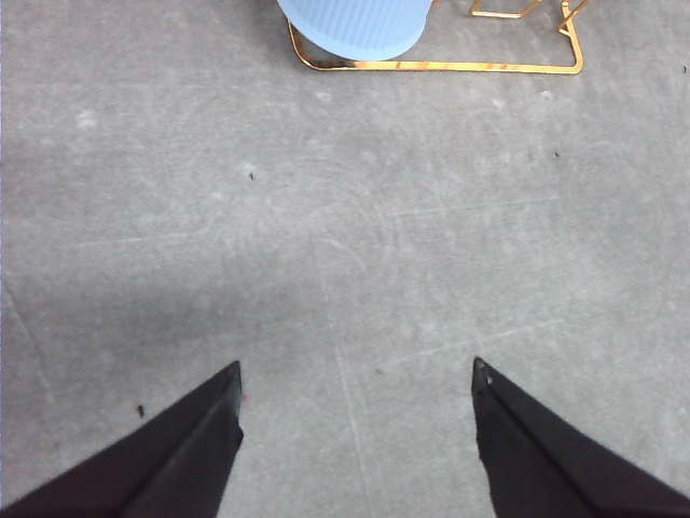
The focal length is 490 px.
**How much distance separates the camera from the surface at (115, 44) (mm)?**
around 255 mm

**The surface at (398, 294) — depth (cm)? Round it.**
around 28 cm

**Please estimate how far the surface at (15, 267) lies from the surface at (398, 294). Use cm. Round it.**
around 18 cm

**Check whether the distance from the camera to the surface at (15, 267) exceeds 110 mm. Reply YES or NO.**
YES

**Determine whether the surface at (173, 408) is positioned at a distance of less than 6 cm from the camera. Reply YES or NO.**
NO

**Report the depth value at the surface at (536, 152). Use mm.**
around 344 mm

